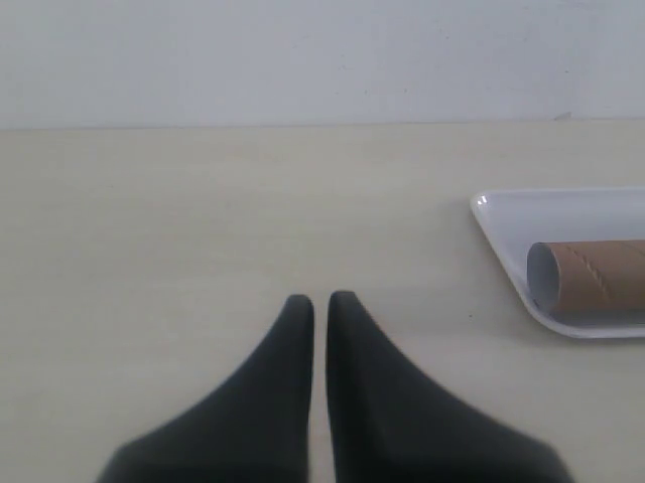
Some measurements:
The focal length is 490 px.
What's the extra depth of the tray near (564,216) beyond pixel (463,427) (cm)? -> by 42 centimeters
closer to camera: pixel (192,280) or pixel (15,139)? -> Pixel (192,280) is in front.
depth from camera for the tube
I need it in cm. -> It's about 34 centimeters away.
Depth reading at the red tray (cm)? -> There isn't a red tray in this view.
